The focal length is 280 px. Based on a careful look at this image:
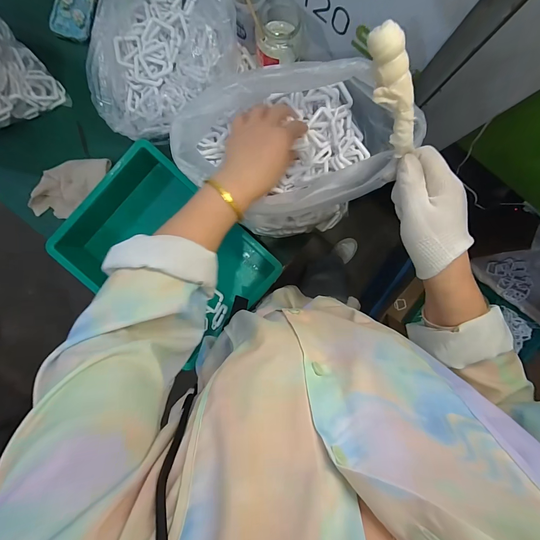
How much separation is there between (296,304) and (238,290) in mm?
190

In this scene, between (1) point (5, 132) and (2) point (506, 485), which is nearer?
(2) point (506, 485)

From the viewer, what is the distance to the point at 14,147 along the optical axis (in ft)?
1.959

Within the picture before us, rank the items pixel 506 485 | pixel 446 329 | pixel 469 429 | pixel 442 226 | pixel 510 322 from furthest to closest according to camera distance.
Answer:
pixel 510 322, pixel 446 329, pixel 442 226, pixel 469 429, pixel 506 485

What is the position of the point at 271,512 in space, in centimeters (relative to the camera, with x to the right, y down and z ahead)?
(0.1, 12.7, 14.9)

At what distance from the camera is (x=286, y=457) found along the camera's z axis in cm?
17.0

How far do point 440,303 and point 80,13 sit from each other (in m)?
0.806

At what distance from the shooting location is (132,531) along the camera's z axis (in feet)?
0.474

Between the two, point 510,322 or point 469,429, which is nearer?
point 469,429

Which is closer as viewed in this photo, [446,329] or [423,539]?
[423,539]

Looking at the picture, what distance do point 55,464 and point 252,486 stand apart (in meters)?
0.115

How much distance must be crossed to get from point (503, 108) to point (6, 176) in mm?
904

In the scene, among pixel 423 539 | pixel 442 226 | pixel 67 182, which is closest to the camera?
pixel 423 539

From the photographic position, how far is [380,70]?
8.76 inches

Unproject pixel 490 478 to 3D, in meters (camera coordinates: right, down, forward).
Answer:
(0.128, 0.121, 0.165)

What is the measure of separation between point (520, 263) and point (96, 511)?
144.9 cm

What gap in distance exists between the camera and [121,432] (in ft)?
0.622

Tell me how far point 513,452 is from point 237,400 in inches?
6.87

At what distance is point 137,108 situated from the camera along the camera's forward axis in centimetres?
50.9

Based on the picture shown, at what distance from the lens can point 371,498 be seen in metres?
0.152

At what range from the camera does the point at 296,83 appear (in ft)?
1.193

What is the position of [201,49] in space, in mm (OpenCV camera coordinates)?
(-116, -373, 480)

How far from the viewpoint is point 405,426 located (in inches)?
7.51
